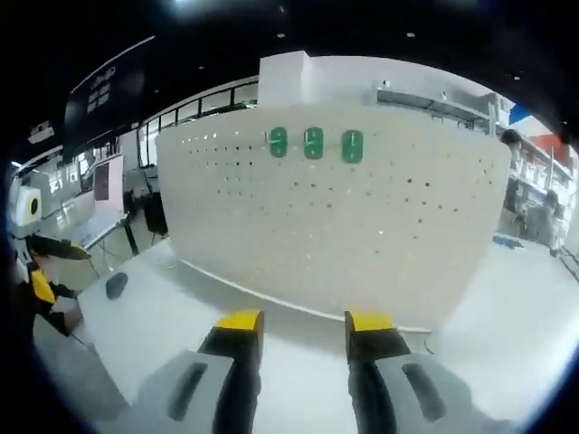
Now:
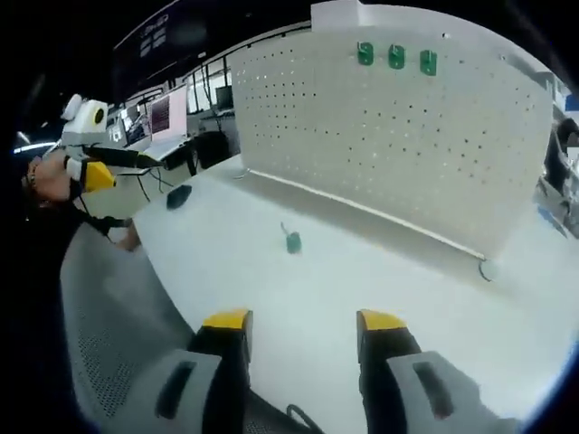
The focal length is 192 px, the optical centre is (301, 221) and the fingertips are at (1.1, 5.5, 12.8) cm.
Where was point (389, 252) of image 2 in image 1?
[323, 356]
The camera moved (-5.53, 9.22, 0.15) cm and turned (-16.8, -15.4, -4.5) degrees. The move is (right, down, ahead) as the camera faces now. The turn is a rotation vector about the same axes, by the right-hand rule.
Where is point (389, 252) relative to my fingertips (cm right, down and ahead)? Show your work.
Same point in image 1: (323, 356)
Lens distortion: too large to triangulate
Depth ≈ 30.3 cm
Right of the camera ≈ 15.1 cm
Down from the camera ≈ 5.3 cm
Offset = (right, down, depth) − fingertips = (15.1, 5.3, 30.3) − (1.1, 5.5, 12.8) = (14.0, -0.2, 17.5) cm
Between the fingers? no
